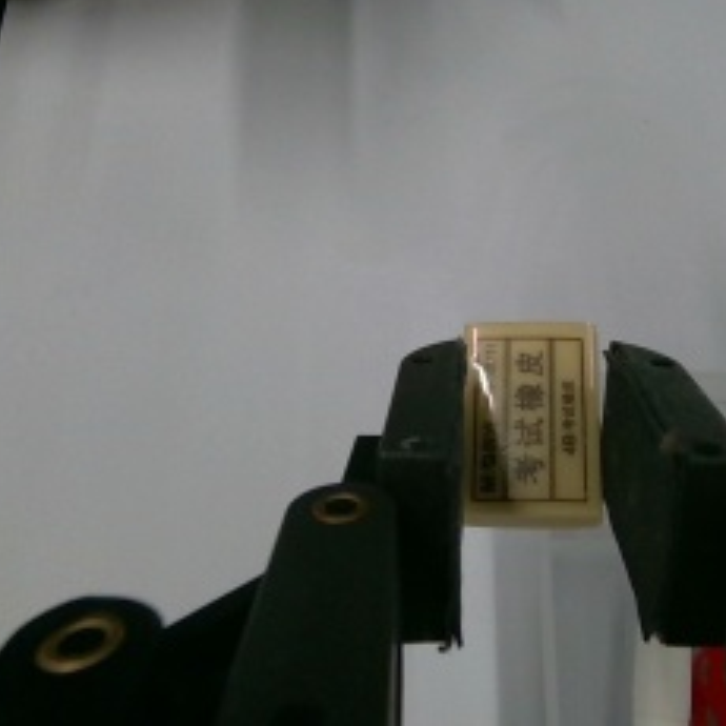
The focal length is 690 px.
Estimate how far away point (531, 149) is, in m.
0.23
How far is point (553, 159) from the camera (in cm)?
22.7
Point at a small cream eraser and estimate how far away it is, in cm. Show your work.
Position in the image: (528, 411)
Endpoints: (533, 323), (533, 525)
Span in the image = 525 − 323 = 202 px
Physical span ≈ 2.7 cm
Depth = focal length × physical span / span in the image = 690 × 2.7 / 202 = 9.2 cm
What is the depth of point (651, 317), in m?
0.20
